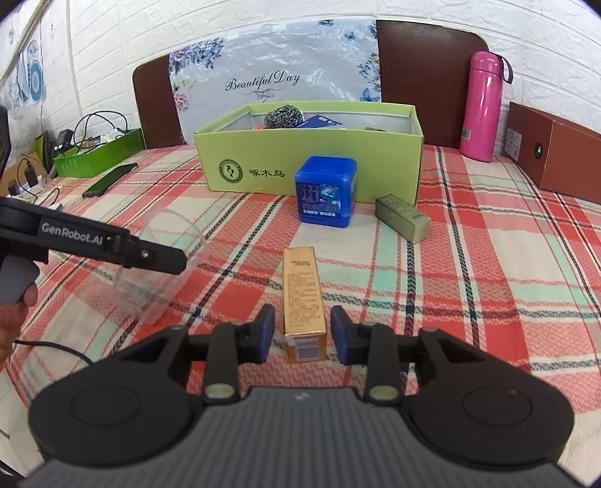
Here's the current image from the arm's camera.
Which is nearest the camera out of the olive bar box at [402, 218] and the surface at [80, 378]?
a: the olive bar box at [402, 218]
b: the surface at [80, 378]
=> b: the surface at [80, 378]
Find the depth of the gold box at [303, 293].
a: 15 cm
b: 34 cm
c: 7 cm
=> a: 15 cm
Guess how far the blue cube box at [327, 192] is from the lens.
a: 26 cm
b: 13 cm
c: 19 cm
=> a: 26 cm
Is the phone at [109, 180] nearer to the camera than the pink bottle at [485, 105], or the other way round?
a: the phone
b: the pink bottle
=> b: the pink bottle
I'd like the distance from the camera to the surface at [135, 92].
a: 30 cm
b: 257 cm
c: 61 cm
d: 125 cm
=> c: 61 cm
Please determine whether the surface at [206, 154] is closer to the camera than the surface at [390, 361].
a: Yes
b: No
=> b: No
